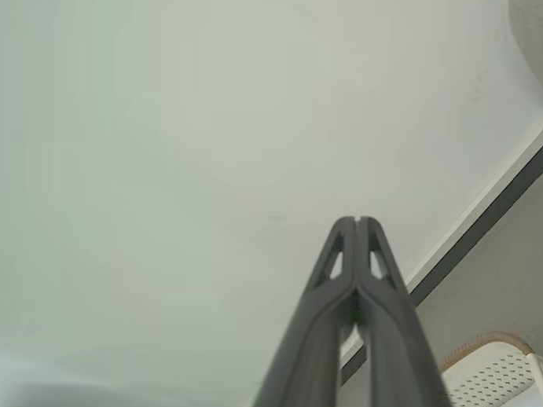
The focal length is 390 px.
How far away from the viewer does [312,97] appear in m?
0.562

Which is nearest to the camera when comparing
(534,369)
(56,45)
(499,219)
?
(534,369)

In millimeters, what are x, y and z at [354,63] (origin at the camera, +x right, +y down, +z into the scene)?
(114, -199, 528)

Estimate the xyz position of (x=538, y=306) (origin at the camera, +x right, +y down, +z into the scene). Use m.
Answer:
(0.401, 0.160, 0.507)

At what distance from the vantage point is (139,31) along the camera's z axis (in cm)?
54.4

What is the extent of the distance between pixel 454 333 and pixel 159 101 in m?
0.634

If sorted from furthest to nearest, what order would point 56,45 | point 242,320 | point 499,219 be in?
point 242,320 → point 499,219 → point 56,45

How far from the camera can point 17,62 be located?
1.924 ft

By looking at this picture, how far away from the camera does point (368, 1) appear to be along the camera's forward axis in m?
0.483

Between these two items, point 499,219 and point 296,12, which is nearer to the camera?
point 296,12

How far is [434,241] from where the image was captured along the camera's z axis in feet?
2.266

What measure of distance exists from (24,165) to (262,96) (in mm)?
390

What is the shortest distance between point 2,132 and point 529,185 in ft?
2.773

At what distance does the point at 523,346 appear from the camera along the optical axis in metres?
0.367

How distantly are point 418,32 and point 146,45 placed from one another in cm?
36.6

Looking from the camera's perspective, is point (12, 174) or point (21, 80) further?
point (12, 174)

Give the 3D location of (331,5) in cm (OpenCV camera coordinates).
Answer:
(7.6, -25.9, 49.1)

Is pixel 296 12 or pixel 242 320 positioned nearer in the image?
pixel 296 12

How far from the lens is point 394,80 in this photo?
0.534m

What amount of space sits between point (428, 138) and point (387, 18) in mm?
194

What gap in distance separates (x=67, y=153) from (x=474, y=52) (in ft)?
2.057

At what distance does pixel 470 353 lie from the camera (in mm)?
436

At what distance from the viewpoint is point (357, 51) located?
1.702ft
